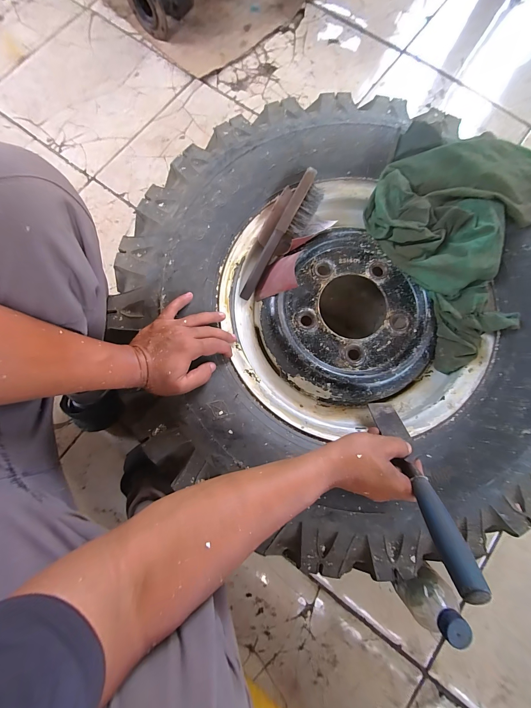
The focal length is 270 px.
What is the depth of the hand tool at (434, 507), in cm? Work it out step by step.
Opposite edges: (380, 403), (481, 604)
True size parallel to the image plane ≈ 27.0 cm
Size in the image = √((481 - 380)² + (604 - 403)²) = 225 px
Depth = focal length × true size / size in the image = 270 × 27.0 / 225 = 32.4 cm
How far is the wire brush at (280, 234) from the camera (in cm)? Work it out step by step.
Opposite edges: (316, 170), (241, 299)
True size parallel to the image plane ≈ 25.0 cm
Size in the image = √((316 - 241)² + (299 - 170)²) = 149 px
Depth = focal length × true size / size in the image = 270 × 25.0 / 149 = 45.3 cm
